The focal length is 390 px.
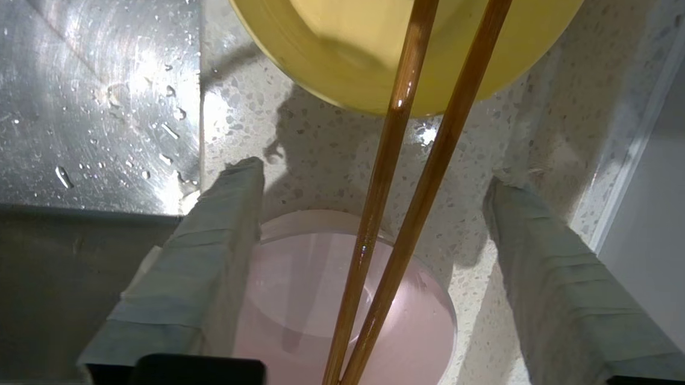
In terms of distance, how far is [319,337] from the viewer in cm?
21.4

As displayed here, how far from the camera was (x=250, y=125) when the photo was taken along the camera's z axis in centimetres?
18.1

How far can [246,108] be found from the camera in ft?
0.58

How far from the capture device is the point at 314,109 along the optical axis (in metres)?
0.18

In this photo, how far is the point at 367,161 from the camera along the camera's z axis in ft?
0.61

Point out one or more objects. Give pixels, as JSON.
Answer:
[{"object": "pale-yellow bowl", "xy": [326, 44]}, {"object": "brown chopsticks", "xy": [433, 164]}, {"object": "counter", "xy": [326, 158]}, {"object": "pale-pink dish", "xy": [308, 297]}]

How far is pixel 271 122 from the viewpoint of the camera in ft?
0.60

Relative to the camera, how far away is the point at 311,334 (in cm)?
21.3

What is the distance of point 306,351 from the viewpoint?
213mm
